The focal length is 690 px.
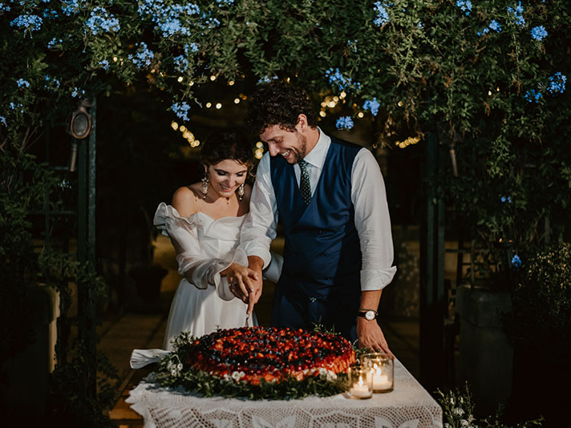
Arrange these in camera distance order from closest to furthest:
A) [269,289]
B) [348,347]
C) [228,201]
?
1. [348,347]
2. [228,201]
3. [269,289]

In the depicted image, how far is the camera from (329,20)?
443 cm

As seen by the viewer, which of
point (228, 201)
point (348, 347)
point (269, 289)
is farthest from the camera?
point (269, 289)

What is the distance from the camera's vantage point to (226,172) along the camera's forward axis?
401 cm

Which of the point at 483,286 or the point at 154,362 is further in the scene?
the point at 483,286

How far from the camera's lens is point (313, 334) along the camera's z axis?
114 inches

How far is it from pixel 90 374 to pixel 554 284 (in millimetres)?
3075

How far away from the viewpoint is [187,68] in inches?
175

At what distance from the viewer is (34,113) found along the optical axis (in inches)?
178

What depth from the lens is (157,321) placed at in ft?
29.3

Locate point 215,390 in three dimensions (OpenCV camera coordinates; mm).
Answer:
(-246, 621, 2419)

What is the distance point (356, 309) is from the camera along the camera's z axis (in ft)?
12.3

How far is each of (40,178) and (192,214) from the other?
49.0 inches

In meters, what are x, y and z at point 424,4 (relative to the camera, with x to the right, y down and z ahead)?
(0.86, -1.29, 4.27)

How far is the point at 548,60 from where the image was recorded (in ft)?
14.8

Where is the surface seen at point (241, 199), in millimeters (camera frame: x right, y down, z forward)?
(-275, -88, 4345)

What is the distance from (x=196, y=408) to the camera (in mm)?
2311

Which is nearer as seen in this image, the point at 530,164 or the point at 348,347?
the point at 348,347

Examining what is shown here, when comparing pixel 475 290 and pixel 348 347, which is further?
pixel 475 290

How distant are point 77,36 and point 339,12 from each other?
167 centimetres

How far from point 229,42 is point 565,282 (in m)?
2.52

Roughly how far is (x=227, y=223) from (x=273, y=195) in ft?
1.56

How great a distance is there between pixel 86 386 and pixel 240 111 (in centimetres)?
1041
